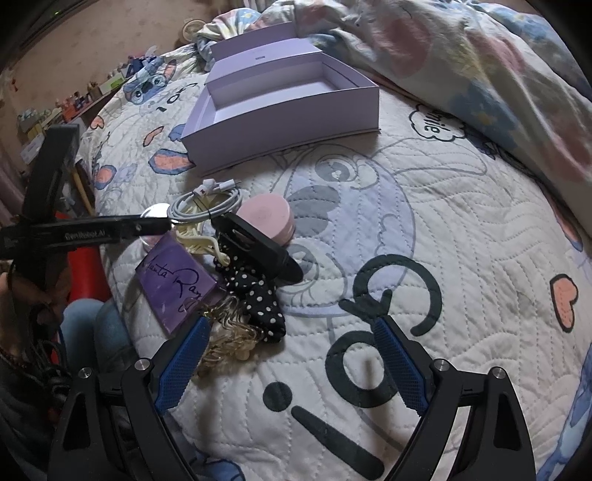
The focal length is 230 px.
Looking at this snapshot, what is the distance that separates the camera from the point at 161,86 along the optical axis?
1.879ft

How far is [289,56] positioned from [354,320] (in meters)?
0.424

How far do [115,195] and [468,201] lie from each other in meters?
0.465

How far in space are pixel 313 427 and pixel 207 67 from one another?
0.956m

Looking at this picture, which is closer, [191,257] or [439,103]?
[191,257]

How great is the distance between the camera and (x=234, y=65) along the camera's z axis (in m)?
0.329

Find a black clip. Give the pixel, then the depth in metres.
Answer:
(259, 248), 0.149 metres

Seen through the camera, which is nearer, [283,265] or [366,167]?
[283,265]

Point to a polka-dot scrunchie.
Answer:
(263,300)

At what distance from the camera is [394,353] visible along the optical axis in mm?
84

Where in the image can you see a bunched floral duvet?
[481, 74]

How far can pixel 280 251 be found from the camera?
0.472 feet

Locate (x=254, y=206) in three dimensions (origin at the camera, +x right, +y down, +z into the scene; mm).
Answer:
(-31, -39, 188)

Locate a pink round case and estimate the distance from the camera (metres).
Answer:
(268, 218), 0.178 metres

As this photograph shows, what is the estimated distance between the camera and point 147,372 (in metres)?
0.062

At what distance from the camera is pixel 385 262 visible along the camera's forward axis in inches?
6.38

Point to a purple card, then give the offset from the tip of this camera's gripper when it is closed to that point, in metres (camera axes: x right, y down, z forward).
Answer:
(174, 285), offset (-0.087, -0.013, 0.021)

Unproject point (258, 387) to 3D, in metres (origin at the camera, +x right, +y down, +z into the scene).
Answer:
(-0.021, 0.082, 0.122)

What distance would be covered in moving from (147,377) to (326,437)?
3.91 inches

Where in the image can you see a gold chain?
(229, 340)

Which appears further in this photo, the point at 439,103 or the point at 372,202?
the point at 439,103

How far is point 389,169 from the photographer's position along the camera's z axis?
20.6 centimetres

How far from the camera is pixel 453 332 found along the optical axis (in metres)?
0.124
